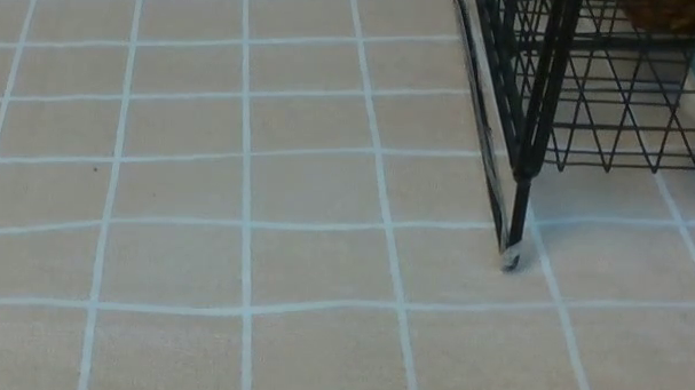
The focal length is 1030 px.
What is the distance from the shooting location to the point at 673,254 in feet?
1.172

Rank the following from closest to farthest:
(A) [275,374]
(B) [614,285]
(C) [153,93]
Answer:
(A) [275,374], (B) [614,285], (C) [153,93]

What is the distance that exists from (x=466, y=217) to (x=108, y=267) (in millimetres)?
124

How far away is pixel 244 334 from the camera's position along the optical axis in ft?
1.033

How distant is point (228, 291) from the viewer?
329 millimetres

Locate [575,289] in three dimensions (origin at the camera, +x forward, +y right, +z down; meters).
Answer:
(0.340, 0.072, 0.031)

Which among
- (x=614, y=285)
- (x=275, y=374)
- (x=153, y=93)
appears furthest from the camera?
(x=153, y=93)

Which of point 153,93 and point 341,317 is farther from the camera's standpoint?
point 153,93

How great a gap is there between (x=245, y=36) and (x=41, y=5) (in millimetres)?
97

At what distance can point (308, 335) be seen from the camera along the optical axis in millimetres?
316

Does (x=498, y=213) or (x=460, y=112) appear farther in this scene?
(x=460, y=112)

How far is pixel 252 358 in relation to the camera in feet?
1.009

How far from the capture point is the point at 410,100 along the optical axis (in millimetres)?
417

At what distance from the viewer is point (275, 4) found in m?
0.468

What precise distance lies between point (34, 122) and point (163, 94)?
5.2 cm

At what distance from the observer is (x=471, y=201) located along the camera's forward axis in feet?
1.217

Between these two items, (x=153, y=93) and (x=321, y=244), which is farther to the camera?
(x=153, y=93)

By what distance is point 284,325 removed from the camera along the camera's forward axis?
31.9 centimetres

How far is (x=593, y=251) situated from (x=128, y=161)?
0.543ft

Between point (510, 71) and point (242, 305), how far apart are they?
11.6 cm

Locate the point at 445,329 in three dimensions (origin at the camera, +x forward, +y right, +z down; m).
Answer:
(0.323, 0.030, 0.042)

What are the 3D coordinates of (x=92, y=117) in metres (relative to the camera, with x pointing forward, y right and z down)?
(0.397, -0.099, -0.031)
